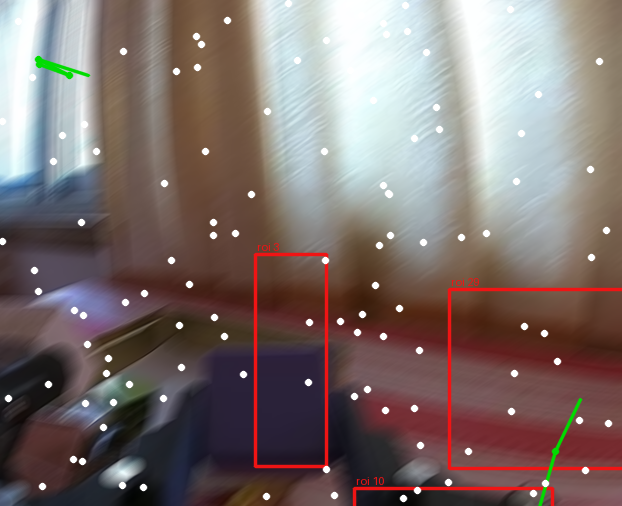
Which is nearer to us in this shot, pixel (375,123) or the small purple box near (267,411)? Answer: Closer: the small purple box near (267,411)
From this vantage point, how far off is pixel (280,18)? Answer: It's 41.8 centimeters away.
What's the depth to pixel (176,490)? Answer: Around 7.1 centimeters.
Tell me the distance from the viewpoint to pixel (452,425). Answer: Approximately 28.6 centimeters.
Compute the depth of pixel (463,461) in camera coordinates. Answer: Close to 24.0 centimeters.
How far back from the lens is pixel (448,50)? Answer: Maybe 38.3 centimeters.
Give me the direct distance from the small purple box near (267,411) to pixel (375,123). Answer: Just about 43.3 centimeters.
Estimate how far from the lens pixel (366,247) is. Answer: I'd estimate 50.5 centimeters.
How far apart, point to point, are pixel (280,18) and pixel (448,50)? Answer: 20.0 centimeters or so.
